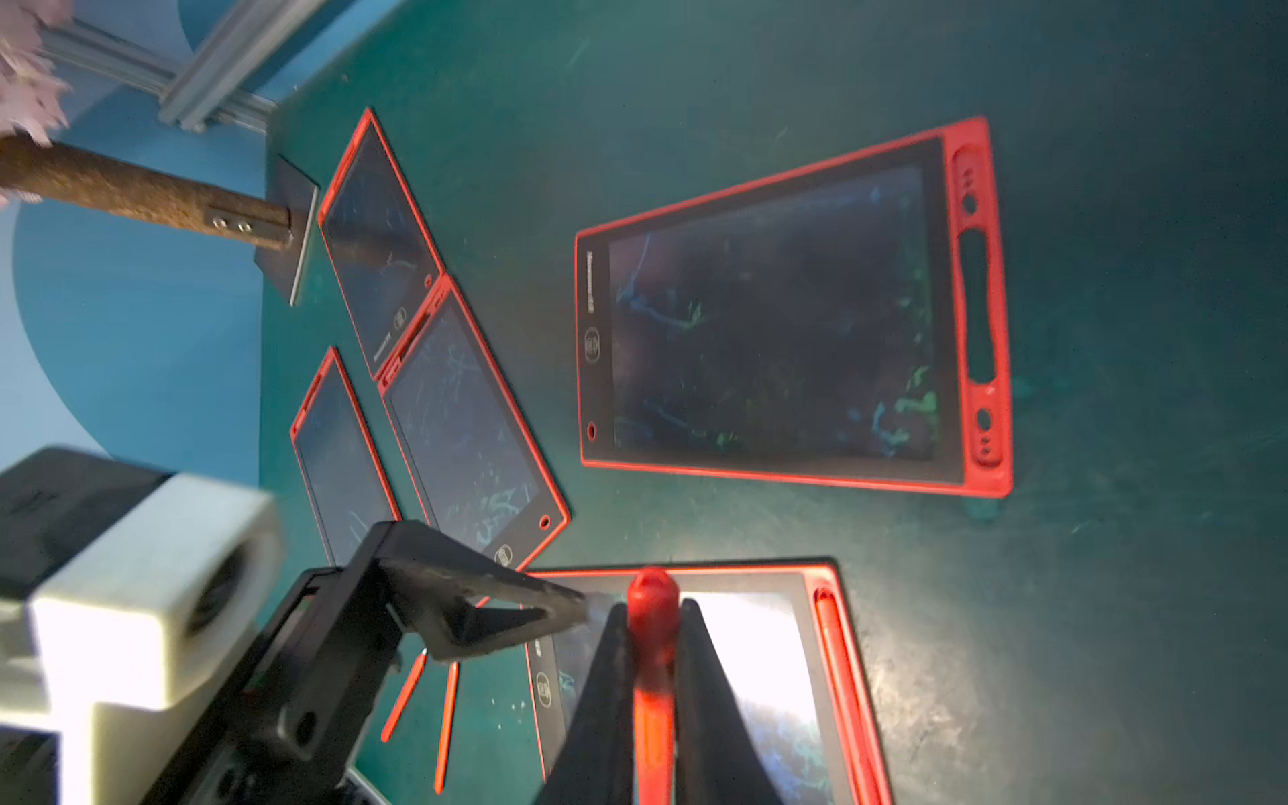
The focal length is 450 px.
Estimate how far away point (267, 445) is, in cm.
59.2
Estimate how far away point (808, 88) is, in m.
0.226
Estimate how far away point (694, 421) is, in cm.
25.6
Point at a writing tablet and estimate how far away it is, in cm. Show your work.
Pixel: (787, 328)
Edge pixels: (576, 326), (1004, 307)
Size in the image = √((1004 - 576)² + (326 - 307)²) = 428 px
Physical size ≈ 22.5 cm
Distance = focal length · physical size / size in the image = 450 · 22.5 / 428 = 23.7 cm
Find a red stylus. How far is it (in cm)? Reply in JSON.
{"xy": [652, 670], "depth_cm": 9.0}
